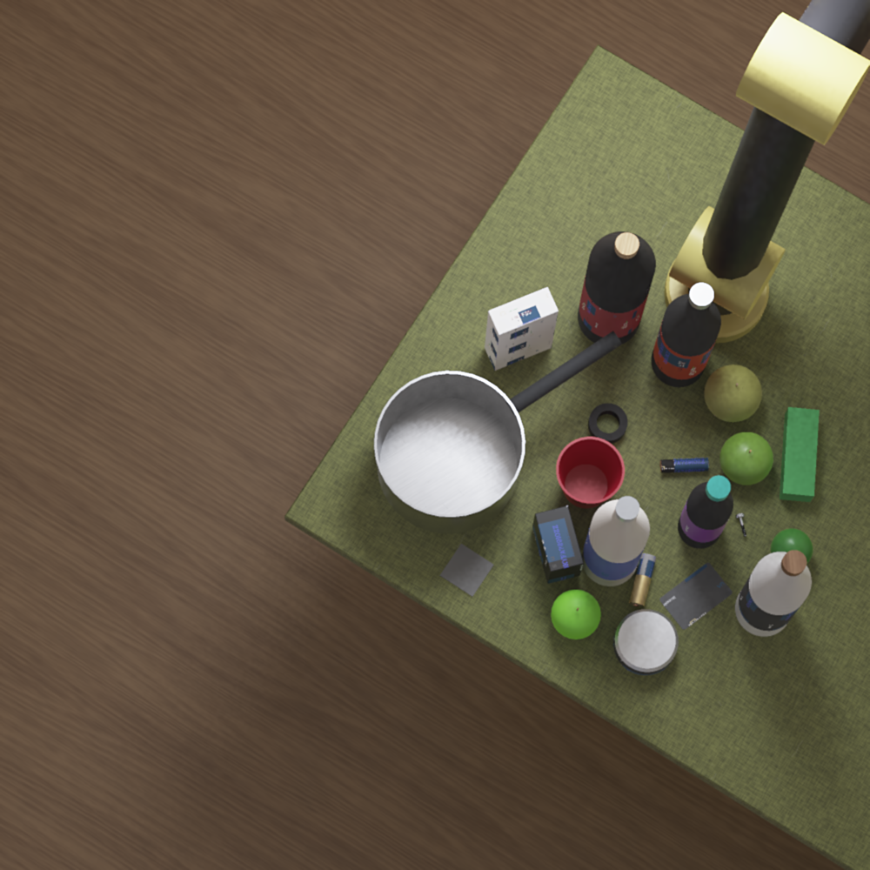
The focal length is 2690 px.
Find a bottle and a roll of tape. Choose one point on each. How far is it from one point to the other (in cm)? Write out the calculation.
Bottle: pixel (706, 512), depth ≈ 350.0 cm
Roll of tape: pixel (615, 413), depth ≈ 368.5 cm
Difference in the image plane ≈ 16.8 cm
Depth difference = 368.5 - 350.0 = 18.5 cm
Straight-line distance = √(difference in the image plane² + depth difference²) = √(16.8² + 18.5²) = 25.0 cm
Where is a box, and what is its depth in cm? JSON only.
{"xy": [520, 329], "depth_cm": 357.0}
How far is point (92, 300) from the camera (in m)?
4.395
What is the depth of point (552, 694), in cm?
423.8
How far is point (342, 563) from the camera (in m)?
4.288
